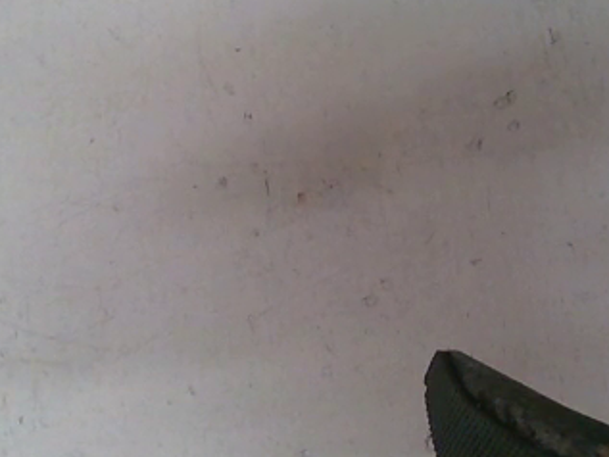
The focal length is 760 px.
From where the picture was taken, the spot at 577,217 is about 21 cm away.
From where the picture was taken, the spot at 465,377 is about 14 cm away.
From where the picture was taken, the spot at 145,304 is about 23 cm away.
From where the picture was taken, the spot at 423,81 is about 23 cm away.
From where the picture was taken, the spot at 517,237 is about 21 cm away.
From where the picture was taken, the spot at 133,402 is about 22 cm away.
